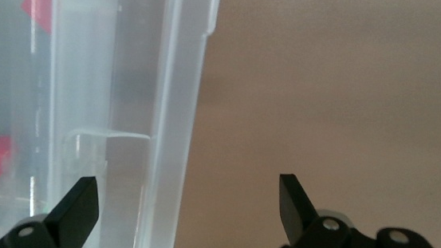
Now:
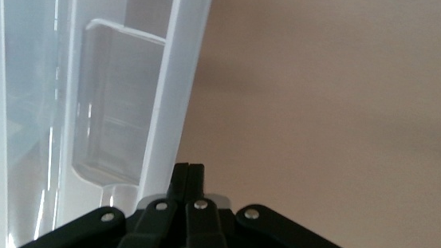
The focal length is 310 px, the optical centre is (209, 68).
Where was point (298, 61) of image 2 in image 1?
[341, 116]
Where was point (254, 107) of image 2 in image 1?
[304, 161]
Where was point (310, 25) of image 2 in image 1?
[350, 85]
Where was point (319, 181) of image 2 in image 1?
[361, 212]
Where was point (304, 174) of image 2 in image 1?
[348, 209]
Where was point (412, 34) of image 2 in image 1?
[427, 82]
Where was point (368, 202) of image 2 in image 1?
[400, 219]
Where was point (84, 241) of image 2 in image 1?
on the gripper
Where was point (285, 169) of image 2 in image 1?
[332, 209]
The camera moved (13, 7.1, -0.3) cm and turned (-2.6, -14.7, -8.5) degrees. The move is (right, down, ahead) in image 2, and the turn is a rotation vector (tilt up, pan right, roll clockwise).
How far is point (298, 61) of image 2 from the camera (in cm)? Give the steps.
Same point in image 1: (341, 116)
Lens distortion: small
Corrected for the turn = (341, 116) rotated by (2.6, 14.7, 8.5) degrees = (438, 136)
Parallax in x = 438 - 298 = 140 px
Pixels from centre = 438 - 209 = 229 px
Depth = (focal length * move right - pixels from centre * move ahead) / parallax = (310 * 13 - 229 * (-0.3)) / 140 = (4030 - (-68.7)) / 140 = 4098.7 / 140 = 29.3 cm
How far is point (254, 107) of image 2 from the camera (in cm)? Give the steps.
Same point in image 1: (304, 161)
Lens distortion: small
Corrected for the turn = (304, 161) rotated by (2.6, 14.7, 8.5) degrees = (382, 176)
Parallax in x = 382 - 254 = 128 px
Pixels from centre = 382 - 209 = 173 px
Depth = (focal length * move right - pixels from centre * move ahead) / parallax = (310 * 13 - 173 * (-0.3)) / 128 = (4030 - (-51.9)) / 128 = 4081.9 / 128 = 31.9 cm
